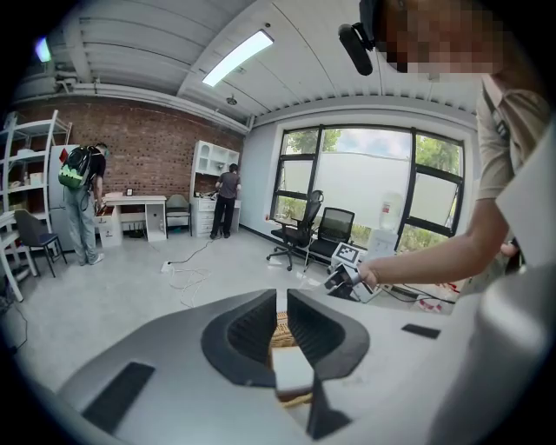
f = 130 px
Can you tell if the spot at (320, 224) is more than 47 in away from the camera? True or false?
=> True.
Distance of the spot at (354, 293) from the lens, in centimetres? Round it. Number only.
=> 26
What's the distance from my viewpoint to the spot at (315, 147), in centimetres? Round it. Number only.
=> 244
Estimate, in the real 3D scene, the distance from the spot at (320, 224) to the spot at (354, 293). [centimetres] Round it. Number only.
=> 186
